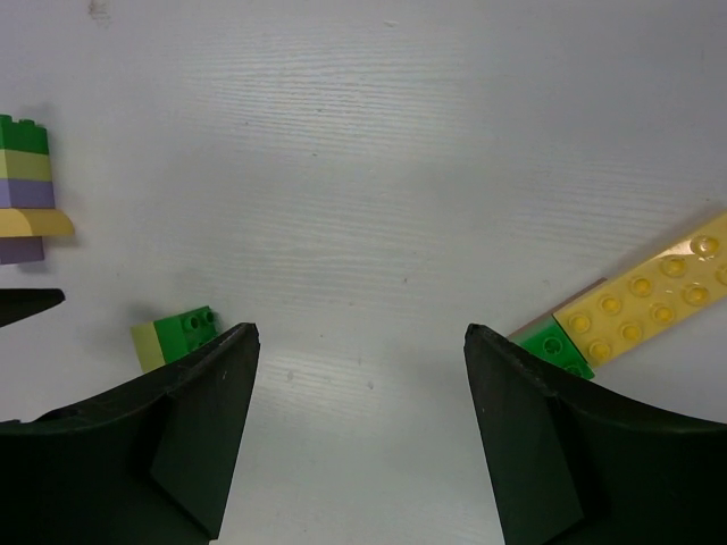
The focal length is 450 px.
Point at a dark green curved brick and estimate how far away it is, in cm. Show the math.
Location: (190, 329)
Opposite edges: (159, 343), (215, 326)
Size in the image = √((215 − 159)² + (343 − 326)²) = 59 px
Actual size ≈ 3.6 cm
Distance = focal length × actual size / size in the image = 450 × 3.6 / 59 = 27.5 cm
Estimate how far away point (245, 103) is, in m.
0.270
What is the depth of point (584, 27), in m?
0.216
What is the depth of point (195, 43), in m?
0.276
